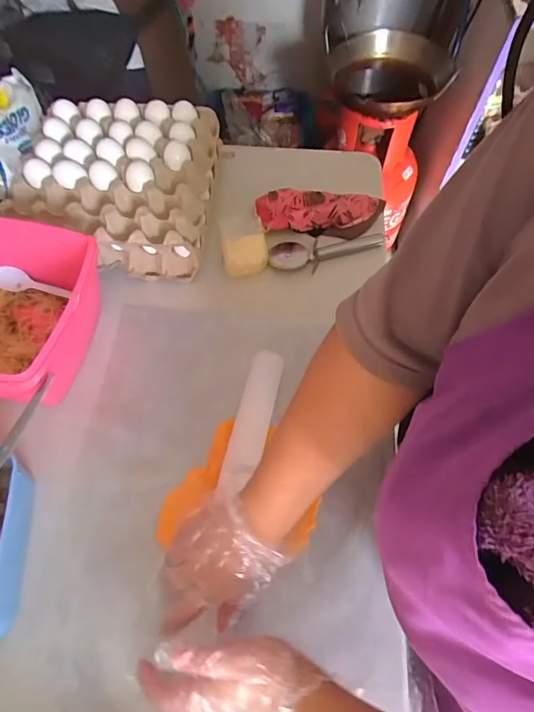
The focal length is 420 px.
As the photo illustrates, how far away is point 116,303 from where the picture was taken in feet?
2.01

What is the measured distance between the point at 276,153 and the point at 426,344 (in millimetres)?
615

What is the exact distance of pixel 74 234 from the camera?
0.52 metres

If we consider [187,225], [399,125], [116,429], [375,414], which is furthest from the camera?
[399,125]

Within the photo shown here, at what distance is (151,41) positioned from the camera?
0.94m

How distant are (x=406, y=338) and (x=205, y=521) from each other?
0.823 feet

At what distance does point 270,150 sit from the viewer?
0.77 m

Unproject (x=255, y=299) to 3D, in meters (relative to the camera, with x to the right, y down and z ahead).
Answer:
(-0.016, -0.078, 0.596)

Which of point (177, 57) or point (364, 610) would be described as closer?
point (364, 610)

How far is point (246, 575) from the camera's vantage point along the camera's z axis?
0.37 meters

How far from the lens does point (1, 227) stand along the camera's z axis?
52.5 cm

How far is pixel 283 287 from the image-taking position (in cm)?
61.1

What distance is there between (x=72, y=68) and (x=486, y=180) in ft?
3.01

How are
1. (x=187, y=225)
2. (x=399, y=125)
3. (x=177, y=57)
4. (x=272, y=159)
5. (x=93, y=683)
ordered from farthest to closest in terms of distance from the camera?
(x=399, y=125) → (x=177, y=57) → (x=272, y=159) → (x=187, y=225) → (x=93, y=683)

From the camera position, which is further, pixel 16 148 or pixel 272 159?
pixel 272 159

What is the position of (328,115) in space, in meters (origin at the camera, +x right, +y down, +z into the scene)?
(0.176, -0.694, 1.260)

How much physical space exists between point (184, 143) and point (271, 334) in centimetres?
32.3

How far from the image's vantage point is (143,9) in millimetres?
853

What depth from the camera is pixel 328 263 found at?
0.64 m

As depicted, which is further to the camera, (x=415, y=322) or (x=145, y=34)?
(x=145, y=34)

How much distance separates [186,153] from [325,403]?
47.2cm

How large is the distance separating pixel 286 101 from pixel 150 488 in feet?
5.82

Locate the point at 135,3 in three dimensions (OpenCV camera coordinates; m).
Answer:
(-0.254, -0.677, 0.831)
